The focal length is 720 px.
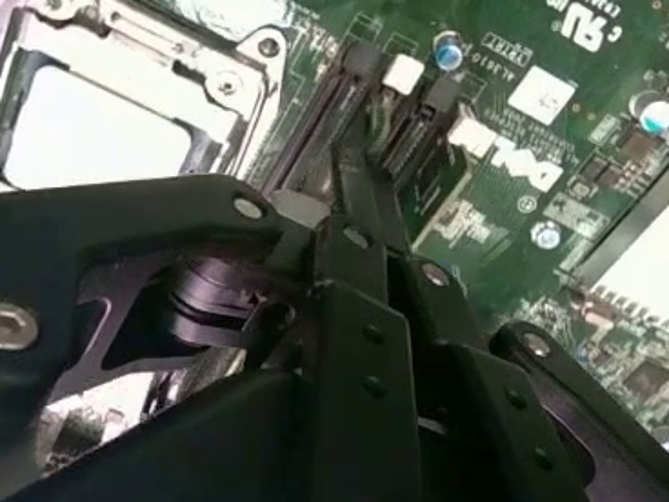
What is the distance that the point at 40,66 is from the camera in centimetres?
17.6

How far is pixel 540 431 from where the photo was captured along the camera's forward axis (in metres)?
0.093

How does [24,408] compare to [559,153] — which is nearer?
[24,408]

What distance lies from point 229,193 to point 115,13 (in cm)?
7.9

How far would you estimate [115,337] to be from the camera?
99 millimetres

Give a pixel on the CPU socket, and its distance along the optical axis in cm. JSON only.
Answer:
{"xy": [111, 122], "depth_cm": 18.3}

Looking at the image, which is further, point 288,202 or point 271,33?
point 271,33

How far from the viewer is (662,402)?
242 millimetres

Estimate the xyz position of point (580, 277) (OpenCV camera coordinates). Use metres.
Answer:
(0.072, 0.008, 0.214)

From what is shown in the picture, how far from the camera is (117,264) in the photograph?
9.0 centimetres

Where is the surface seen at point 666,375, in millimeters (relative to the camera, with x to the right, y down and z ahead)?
(105, 39, 235)

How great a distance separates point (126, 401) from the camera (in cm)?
25.0

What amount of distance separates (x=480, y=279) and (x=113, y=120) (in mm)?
114

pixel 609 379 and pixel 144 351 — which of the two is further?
pixel 609 379

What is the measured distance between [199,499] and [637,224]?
164 millimetres

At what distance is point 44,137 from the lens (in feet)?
0.611

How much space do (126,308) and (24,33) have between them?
0.346 ft

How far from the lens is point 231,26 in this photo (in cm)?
17.5
